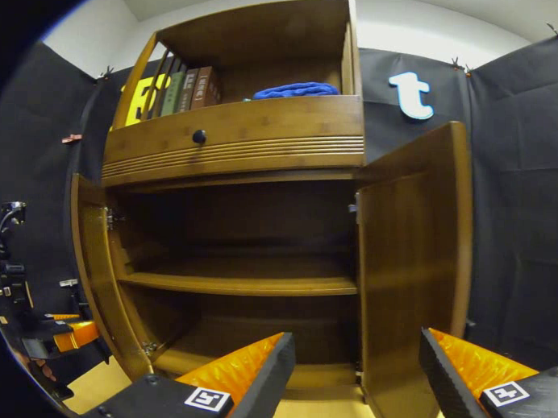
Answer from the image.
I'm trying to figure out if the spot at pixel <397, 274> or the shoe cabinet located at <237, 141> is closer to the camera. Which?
The spot at pixel <397, 274>
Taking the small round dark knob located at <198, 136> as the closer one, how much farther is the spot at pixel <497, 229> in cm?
32.7 cm
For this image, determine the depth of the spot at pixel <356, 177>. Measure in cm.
40.8 cm
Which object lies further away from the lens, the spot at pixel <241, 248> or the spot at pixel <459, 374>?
The spot at pixel <241, 248>
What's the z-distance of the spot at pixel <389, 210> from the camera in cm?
25.5 cm
